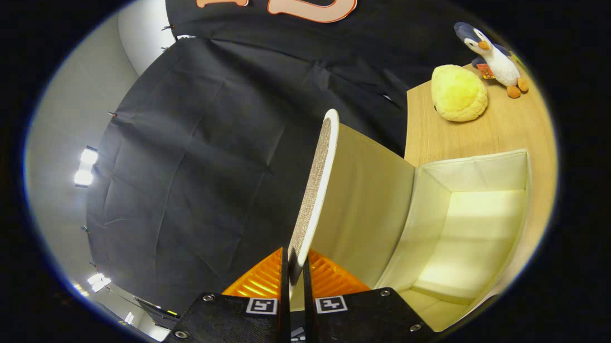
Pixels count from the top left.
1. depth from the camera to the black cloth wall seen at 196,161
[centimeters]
70.5 cm
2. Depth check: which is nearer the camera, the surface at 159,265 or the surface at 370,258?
the surface at 370,258
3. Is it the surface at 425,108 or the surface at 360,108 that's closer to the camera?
the surface at 425,108
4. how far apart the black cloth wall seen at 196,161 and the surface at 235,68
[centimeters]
56.9 cm
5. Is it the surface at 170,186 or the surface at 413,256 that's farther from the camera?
the surface at 170,186
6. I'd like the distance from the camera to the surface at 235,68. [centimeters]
73.3 cm
